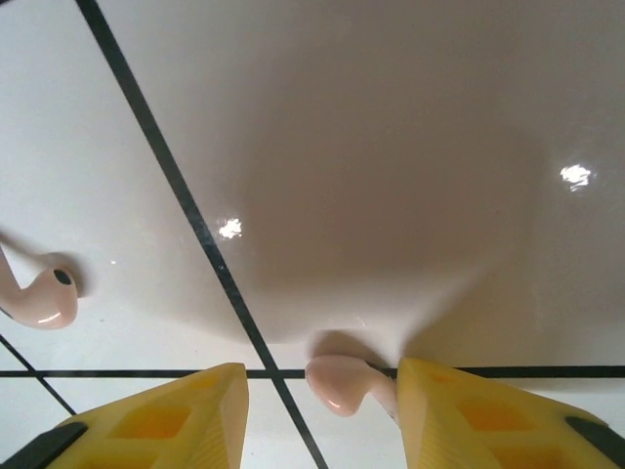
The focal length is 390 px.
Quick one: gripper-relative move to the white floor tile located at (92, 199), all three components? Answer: Left by 0.052 m / up by 0.041 m / forward by 0.014 m
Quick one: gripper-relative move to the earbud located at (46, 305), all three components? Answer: Left by 0.071 m / up by 0.013 m / forward by 0.012 m
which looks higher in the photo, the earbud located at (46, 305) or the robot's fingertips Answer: The earbud located at (46, 305)
